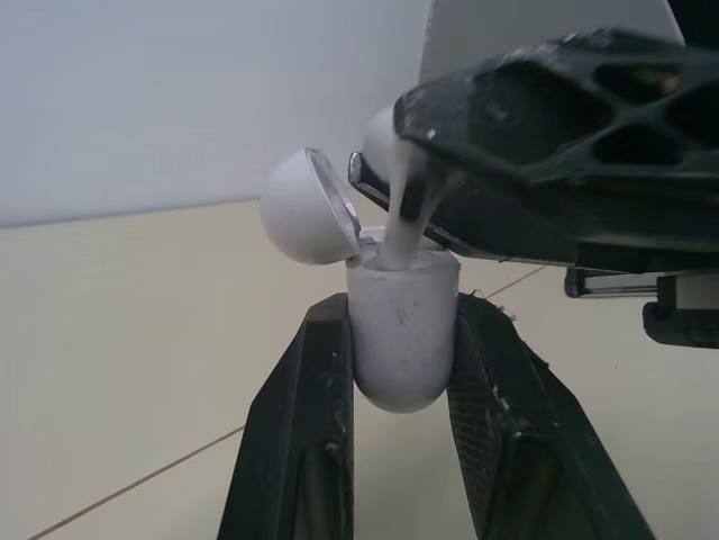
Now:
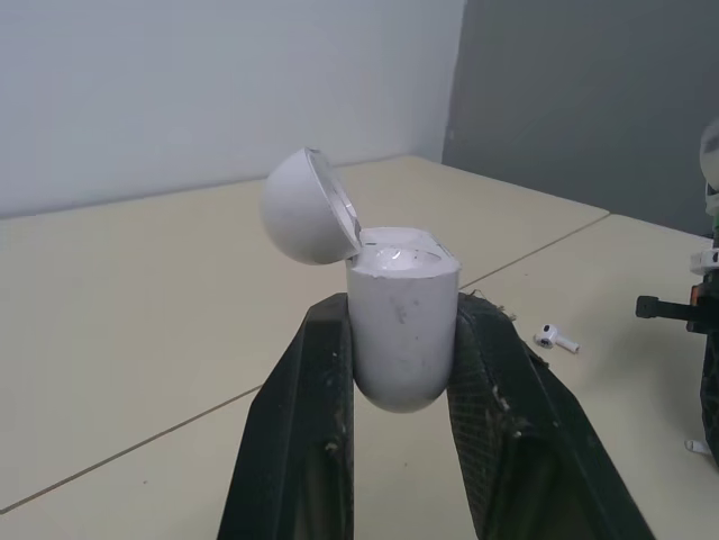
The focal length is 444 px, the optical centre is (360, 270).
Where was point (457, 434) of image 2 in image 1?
on the gripper
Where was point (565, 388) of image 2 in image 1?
on the gripper
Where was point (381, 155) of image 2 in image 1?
hidden
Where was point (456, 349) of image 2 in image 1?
on the gripper
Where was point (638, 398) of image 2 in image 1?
hidden
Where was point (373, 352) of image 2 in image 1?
on the gripper
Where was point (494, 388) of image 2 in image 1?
on the gripper
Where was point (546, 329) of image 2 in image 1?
hidden
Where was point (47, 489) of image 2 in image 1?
out of view
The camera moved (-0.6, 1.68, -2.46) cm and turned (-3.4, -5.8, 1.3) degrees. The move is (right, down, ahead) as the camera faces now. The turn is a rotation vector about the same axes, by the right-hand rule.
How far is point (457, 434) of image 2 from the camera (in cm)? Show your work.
Match in image 1: it moves with the camera, so can't triangulate
Depth ≈ 7.8 cm
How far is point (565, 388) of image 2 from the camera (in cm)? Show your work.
Match in image 1: it moves with the camera, so can't triangulate
Depth ≈ 6.6 cm
